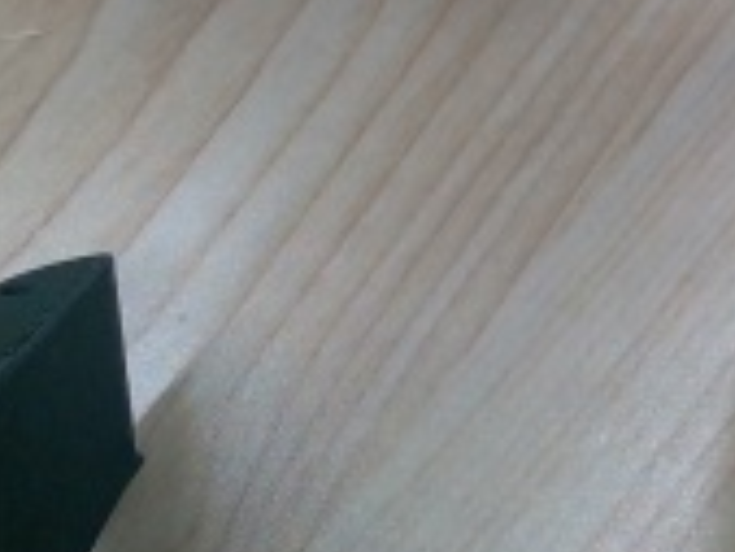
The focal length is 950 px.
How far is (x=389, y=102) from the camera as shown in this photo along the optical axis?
124 mm

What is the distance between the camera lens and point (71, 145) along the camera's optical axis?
0.403ft

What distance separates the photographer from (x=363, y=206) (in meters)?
0.117

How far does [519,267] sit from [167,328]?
1.65 inches

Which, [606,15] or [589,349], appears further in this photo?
[606,15]

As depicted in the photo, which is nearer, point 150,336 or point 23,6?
point 150,336

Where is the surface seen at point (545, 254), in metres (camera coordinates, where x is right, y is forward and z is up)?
(0.022, 0.113, 0.003)

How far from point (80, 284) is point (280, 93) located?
0.162ft

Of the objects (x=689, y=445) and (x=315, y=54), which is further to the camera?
(x=315, y=54)

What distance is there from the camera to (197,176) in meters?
0.120

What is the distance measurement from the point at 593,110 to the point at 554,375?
38 mm

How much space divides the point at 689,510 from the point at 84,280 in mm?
65

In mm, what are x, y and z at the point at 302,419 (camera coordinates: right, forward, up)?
(-7, 104, -16)

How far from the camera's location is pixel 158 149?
12.2cm

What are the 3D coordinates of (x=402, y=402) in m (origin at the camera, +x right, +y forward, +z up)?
(0.004, 0.105, -0.014)

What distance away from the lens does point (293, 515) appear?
99 millimetres

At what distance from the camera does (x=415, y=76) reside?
0.126 m

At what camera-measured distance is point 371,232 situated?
0.115m

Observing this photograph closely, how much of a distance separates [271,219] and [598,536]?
0.174ft

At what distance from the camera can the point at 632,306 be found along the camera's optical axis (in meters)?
0.109

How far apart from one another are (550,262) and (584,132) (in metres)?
0.020
